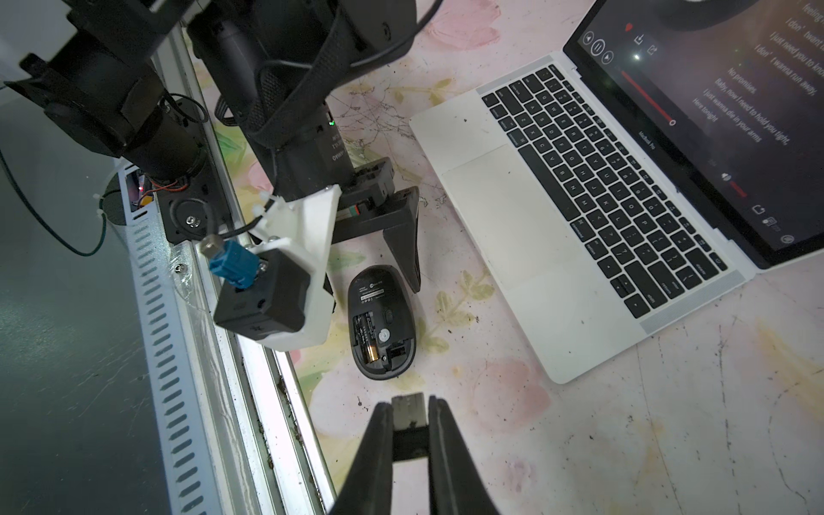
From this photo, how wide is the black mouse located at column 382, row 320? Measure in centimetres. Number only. 6.0
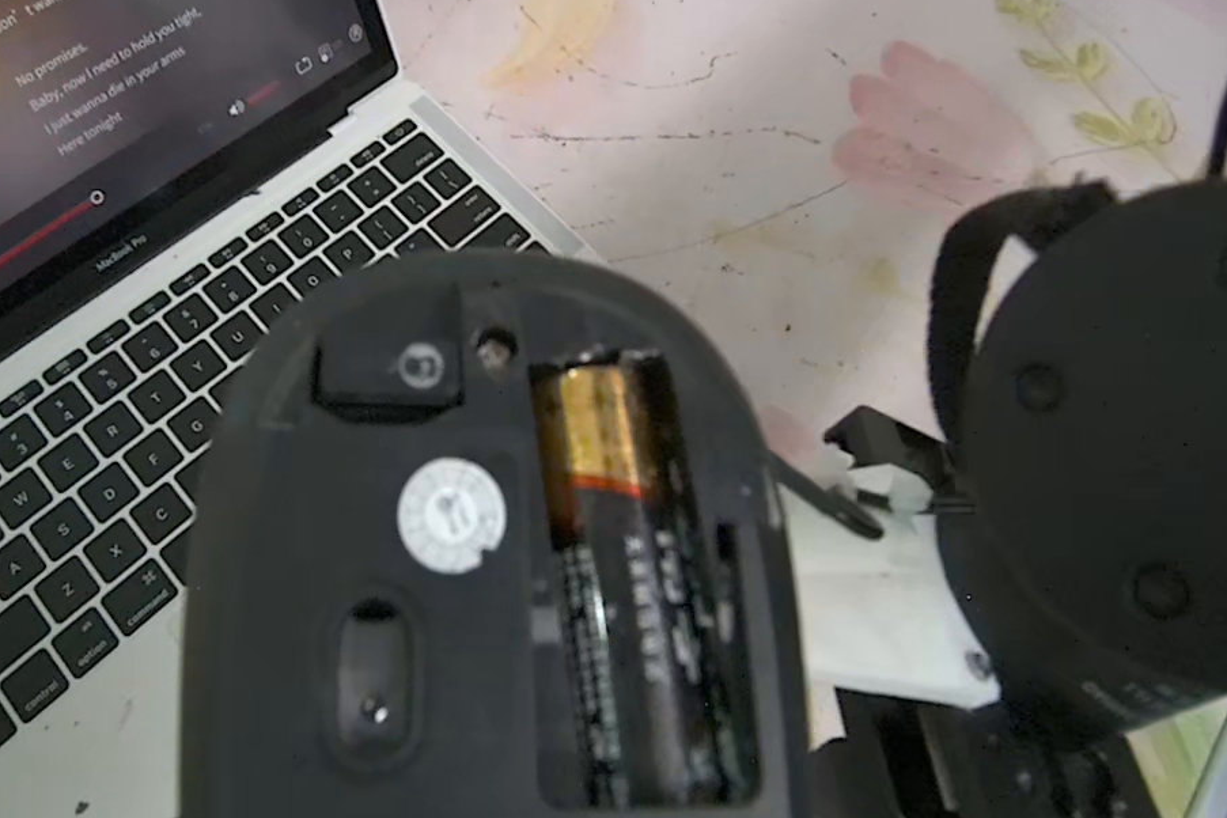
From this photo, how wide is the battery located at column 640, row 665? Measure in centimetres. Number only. 1.3
